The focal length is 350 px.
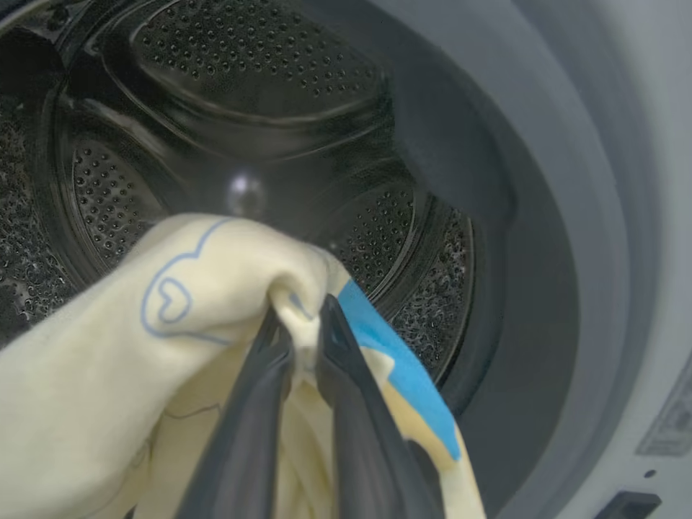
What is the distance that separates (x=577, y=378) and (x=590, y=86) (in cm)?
8.7

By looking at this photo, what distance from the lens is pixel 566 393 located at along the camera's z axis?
0.123m

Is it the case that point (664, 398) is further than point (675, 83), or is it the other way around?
point (664, 398)

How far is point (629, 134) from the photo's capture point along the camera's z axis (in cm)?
8.9

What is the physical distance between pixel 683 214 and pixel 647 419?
3.22 inches

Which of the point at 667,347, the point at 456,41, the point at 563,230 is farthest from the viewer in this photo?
the point at 667,347

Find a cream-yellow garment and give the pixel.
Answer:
[130, 346]

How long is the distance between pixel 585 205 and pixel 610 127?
0.74 inches

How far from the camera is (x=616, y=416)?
0.445 ft

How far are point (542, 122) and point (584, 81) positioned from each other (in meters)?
0.012

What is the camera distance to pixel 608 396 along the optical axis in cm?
12.5

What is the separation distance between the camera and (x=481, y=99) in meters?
0.085

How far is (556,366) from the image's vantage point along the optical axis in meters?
0.125

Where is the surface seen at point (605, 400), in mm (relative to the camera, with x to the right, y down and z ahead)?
(86, 47, 126)

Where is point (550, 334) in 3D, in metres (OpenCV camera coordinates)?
(0.067, 0.025, 0.125)

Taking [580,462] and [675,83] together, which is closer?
[675,83]

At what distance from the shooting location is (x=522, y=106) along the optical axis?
8.2 centimetres

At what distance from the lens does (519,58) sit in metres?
0.077
